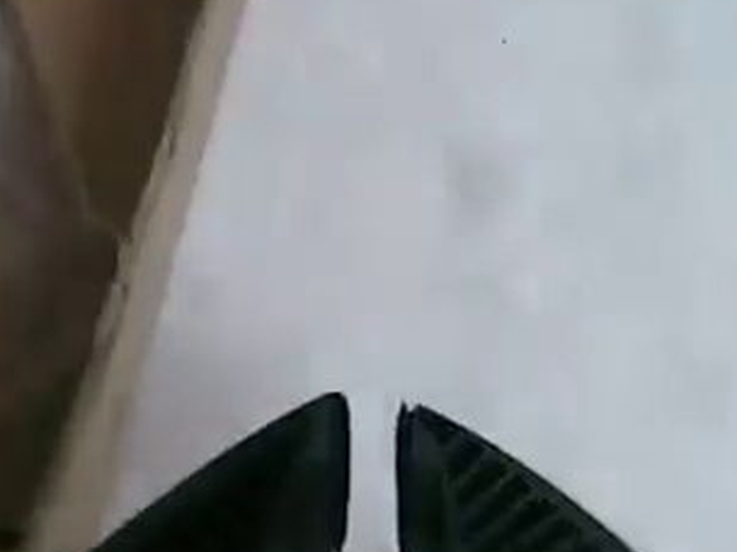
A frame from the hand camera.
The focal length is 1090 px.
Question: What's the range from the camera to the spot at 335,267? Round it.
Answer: 7 in

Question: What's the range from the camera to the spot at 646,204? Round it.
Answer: 7 in

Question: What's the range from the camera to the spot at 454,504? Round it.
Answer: 5 in

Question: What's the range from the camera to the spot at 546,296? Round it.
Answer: 7 in

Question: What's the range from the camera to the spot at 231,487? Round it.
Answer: 5 in

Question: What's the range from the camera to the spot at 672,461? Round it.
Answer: 6 in

